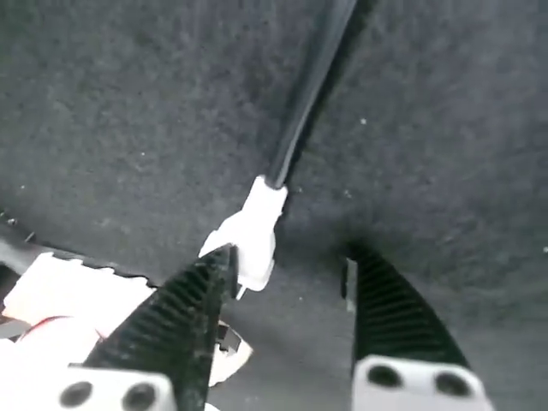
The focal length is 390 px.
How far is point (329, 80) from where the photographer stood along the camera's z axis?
0.080 metres

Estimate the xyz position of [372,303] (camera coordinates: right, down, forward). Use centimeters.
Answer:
(2.6, 2.6, 9.8)

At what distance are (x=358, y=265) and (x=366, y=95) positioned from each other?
5.3cm

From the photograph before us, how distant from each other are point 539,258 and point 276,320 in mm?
99

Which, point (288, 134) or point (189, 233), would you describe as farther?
point (189, 233)

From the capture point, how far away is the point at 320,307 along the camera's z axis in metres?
0.145

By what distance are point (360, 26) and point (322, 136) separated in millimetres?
26

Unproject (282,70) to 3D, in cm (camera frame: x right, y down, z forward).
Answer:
(0.3, -2.7, 8.3)

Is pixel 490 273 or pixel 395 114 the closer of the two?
pixel 395 114

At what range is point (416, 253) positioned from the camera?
10.9 cm

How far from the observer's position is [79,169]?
0.429 feet

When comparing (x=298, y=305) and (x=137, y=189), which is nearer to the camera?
(x=137, y=189)

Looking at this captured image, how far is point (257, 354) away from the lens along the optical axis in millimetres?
194

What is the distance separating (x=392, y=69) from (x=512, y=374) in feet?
0.406

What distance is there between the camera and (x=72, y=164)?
0.130m

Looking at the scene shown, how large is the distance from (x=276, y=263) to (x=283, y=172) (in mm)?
43

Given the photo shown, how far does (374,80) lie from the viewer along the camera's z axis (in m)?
0.077

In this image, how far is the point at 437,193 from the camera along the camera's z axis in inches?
3.62

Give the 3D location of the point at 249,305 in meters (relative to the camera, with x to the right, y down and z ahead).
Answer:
(-0.008, 0.043, 0.160)

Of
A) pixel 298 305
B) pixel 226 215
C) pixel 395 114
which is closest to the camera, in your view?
pixel 395 114

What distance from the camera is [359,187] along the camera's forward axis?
9.8 centimetres

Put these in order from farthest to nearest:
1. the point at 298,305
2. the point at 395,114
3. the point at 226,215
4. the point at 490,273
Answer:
1. the point at 298,305
2. the point at 226,215
3. the point at 490,273
4. the point at 395,114
